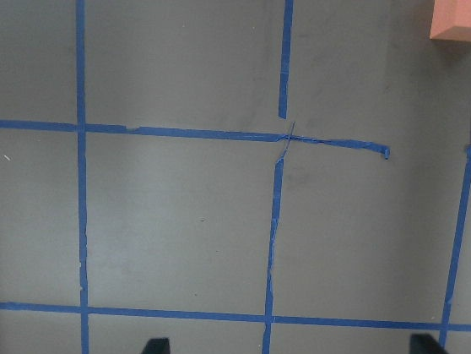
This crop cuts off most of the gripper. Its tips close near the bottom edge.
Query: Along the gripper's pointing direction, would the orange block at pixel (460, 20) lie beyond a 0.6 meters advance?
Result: no
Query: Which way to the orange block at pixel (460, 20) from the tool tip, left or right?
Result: right
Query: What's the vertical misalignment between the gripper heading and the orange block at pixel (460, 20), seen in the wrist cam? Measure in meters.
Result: up by 0.222
